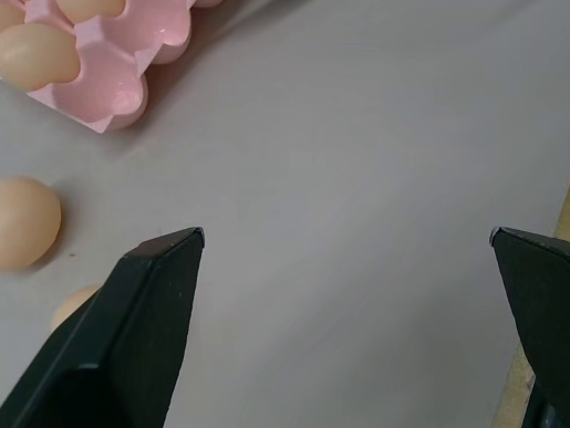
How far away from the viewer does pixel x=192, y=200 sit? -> 8.7 in
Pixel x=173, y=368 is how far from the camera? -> 3.2 in
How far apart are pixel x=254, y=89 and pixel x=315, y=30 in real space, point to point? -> 1.9 in
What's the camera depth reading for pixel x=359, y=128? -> 8.5 in
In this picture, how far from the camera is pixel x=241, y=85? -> 9.6 in
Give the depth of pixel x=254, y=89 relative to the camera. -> 9.5 in
